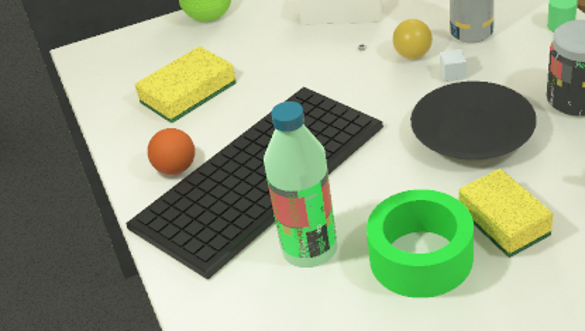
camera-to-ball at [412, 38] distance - 118.0 cm.
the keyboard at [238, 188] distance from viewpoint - 104.3 cm.
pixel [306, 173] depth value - 87.6 cm.
